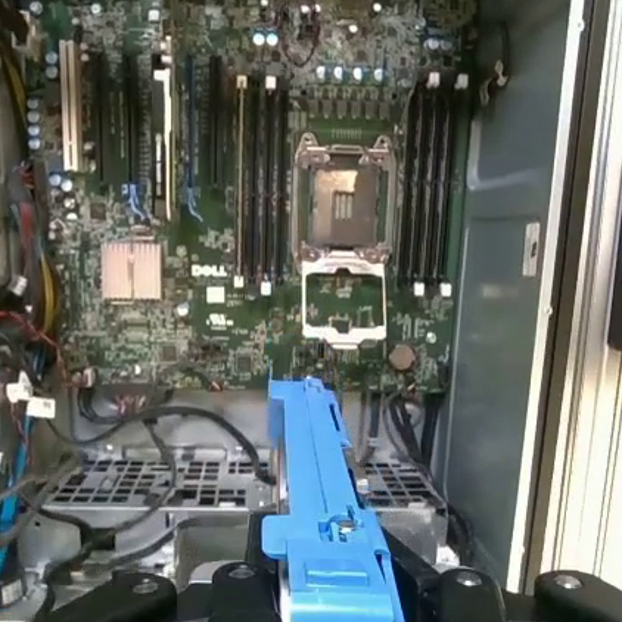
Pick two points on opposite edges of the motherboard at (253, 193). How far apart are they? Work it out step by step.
True size ~ 30.9 cm
Endpoints: (47, 193), (462, 193)
Size in pixels = 462 - 47 = 415 px
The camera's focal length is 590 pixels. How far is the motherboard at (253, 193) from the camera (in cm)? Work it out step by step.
Depth = focal length * true size / size in pixels = 590 * 30.9 / 415 = 43.9 cm
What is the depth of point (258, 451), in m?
0.48
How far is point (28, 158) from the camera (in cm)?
43.0
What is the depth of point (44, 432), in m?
0.45
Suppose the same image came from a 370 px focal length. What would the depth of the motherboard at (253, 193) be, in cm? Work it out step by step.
Depth = focal length * true size / size in pixels = 370 * 30.9 / 415 = 27.5 cm
